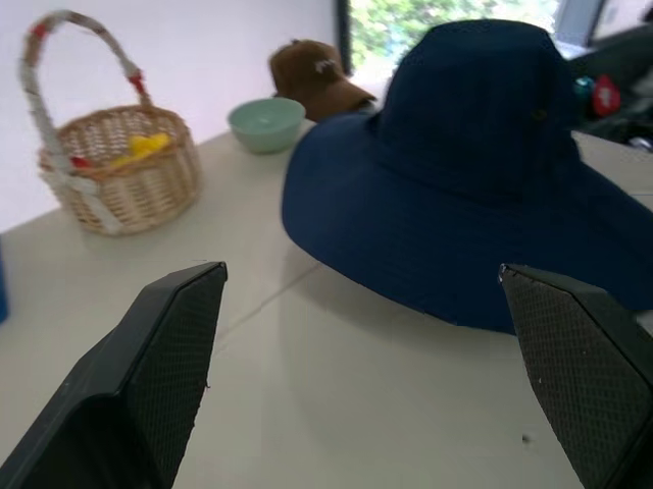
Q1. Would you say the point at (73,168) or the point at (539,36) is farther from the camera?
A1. The point at (73,168)

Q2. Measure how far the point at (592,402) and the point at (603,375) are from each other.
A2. ~0.6 cm

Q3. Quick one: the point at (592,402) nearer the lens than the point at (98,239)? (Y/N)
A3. Y

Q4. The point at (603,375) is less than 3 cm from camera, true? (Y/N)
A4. N

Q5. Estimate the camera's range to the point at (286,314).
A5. ~41.8 cm

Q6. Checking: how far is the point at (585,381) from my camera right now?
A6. ~7.1 cm

